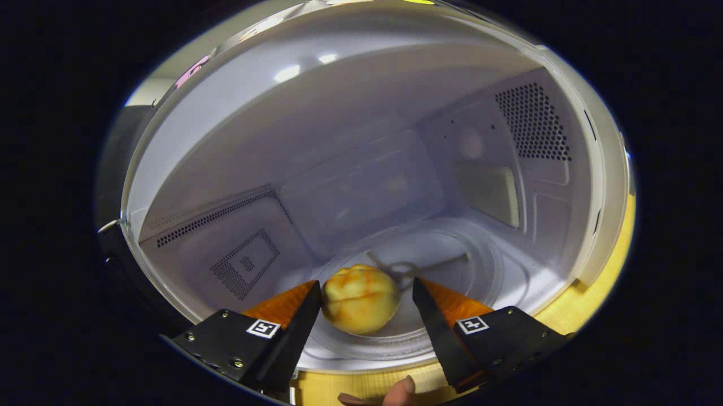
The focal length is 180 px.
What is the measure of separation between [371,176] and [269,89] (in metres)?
0.248

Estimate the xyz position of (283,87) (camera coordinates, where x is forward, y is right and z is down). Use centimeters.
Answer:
(6.5, -4.1, -7.0)

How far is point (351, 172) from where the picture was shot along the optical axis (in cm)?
30.0

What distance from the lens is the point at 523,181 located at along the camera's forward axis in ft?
0.345

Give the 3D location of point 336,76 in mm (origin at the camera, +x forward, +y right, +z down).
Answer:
(74, -16, -83)

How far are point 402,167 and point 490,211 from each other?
0.546 feet

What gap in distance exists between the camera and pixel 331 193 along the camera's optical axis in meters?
0.315

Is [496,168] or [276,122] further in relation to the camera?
[496,168]

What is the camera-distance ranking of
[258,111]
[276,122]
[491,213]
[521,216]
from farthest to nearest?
1. [491,213]
2. [521,216]
3. [276,122]
4. [258,111]

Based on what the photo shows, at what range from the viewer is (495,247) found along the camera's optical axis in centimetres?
15.9

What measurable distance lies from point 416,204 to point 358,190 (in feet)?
0.341

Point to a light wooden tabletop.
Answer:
[599, 282]

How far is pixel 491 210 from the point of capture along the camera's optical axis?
17.4cm

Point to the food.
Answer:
(360, 299)

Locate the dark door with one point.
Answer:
(113,170)

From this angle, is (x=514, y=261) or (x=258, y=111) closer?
(x=258, y=111)

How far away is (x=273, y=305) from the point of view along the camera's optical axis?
94mm

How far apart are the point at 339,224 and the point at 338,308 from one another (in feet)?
0.758

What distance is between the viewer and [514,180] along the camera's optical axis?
0.119m

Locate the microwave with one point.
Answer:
(588,170)

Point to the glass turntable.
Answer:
(486, 265)

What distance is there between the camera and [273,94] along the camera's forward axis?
68 millimetres
